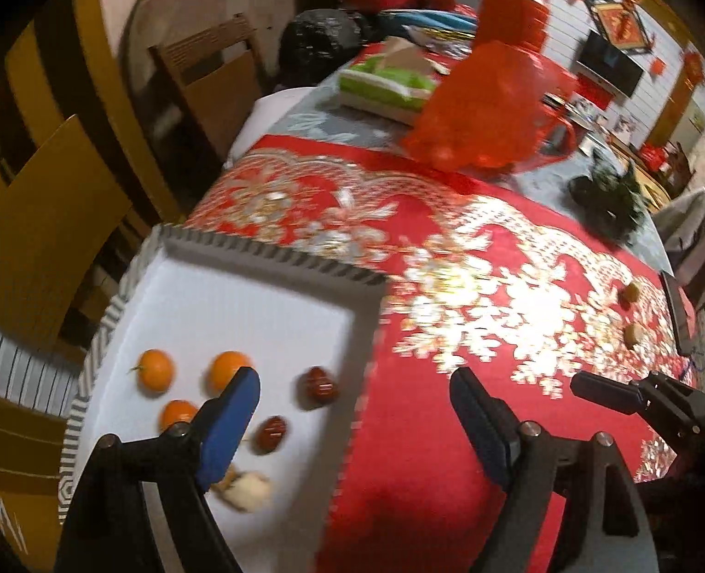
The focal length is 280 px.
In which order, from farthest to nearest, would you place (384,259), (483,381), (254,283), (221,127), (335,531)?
1. (221,127)
2. (384,259)
3. (254,283)
4. (483,381)
5. (335,531)

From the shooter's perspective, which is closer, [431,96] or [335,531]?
[335,531]

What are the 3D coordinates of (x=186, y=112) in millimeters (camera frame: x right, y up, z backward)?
(-389, 410, -487)

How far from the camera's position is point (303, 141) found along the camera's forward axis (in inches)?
13.41

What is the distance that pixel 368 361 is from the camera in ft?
0.564

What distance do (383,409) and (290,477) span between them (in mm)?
84

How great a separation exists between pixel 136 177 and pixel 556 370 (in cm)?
85.2

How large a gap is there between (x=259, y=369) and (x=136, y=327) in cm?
13.3

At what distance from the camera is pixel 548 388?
195mm

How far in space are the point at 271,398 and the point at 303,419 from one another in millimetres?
28

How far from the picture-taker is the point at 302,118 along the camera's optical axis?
0.383 meters

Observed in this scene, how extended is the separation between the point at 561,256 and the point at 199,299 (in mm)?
388

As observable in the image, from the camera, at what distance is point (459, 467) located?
0.546 feet

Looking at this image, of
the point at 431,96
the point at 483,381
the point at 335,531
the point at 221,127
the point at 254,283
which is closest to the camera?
the point at 335,531

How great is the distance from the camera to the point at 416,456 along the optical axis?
0.172 metres

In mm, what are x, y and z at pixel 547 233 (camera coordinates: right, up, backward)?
(240, 68, -285)

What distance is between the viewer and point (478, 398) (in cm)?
8.7

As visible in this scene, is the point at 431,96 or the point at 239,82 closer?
the point at 431,96

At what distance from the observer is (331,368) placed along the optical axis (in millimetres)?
200

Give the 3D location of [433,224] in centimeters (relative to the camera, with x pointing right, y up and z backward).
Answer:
(8.2, 6.4, -27.5)

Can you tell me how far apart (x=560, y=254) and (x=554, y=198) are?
12.9 centimetres

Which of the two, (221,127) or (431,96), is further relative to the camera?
(221,127)

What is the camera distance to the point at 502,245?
269 mm
